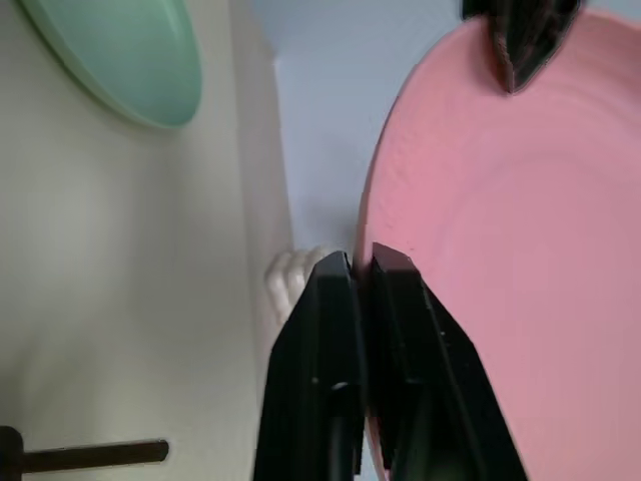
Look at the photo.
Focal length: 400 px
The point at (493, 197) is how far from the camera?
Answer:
Relative to the camera, the point at (493, 197) sits at a depth of 135 millimeters.
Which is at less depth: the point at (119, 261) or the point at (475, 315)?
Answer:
Looking at the point at (119, 261) and the point at (475, 315), what sits nearer the lens is the point at (475, 315).
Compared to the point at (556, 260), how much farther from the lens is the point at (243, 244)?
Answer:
The range offset of the point at (243, 244) beyond the point at (556, 260) is 320 millimeters.
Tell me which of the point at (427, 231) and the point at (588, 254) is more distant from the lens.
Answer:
Of the point at (427, 231) and the point at (588, 254), the camera is farther from the point at (588, 254).
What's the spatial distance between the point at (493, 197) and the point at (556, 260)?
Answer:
The direct distance between the point at (493, 197) and the point at (556, 260) works out to 33 millimeters.
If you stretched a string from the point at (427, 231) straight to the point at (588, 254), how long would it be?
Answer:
The point at (588, 254) lies at a distance from the point at (427, 231) of about 71 millimeters.
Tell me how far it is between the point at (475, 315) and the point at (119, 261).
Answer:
In the real scene, the point at (475, 315) and the point at (119, 261) are separated by 229 millimeters, point to point.
